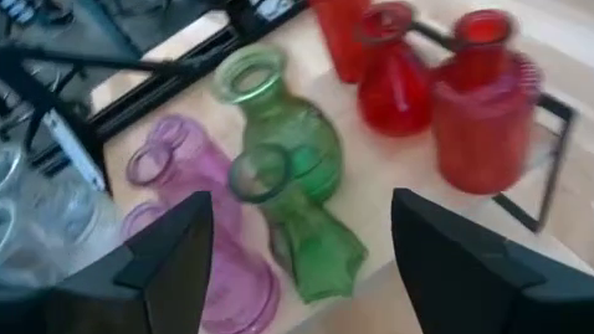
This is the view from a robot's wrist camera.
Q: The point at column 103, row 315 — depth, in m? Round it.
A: The camera is 0.05 m from the point at column 103, row 315.
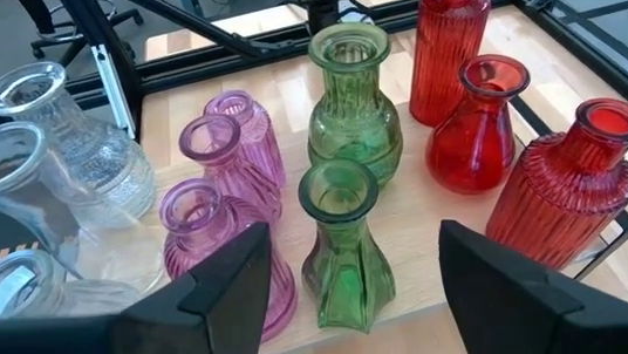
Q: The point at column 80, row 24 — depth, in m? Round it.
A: The camera is 0.56 m from the point at column 80, row 24.
